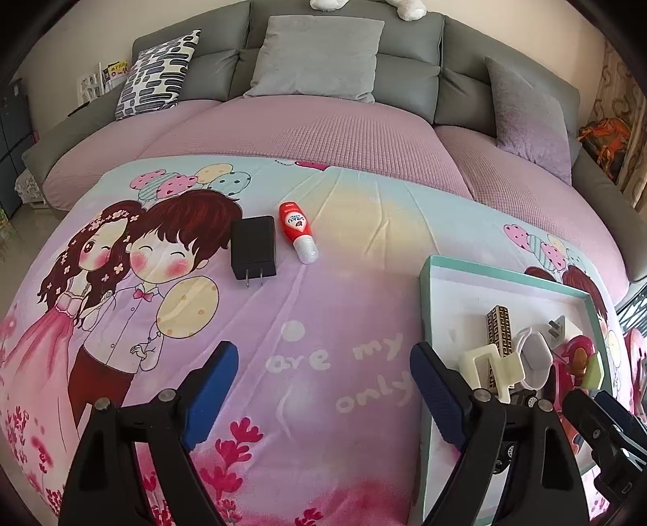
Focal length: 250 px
Depth to the printed cloth located at column 324, row 308, please. Tell me briefly. The camera is 208 mm from the printed cloth located at column 324, row 308.
is the black charger located at column 254, row 247 behind pixel column 402, row 224 depth-wise no
distance from camera to the small red bottle located at column 298, row 232? Tell me briefly. I'd say 234 mm.
How far is pixel column 252, row 184 from where the picture was taken? Tell me briefly. 299 mm, roughly.
Say the depth of pixel column 304, row 185. Tell me briefly. The depth is 305 mm.
Give the depth of pixel column 447, row 328 relative to the camera. Tell me briefly. Looks like 198 mm.
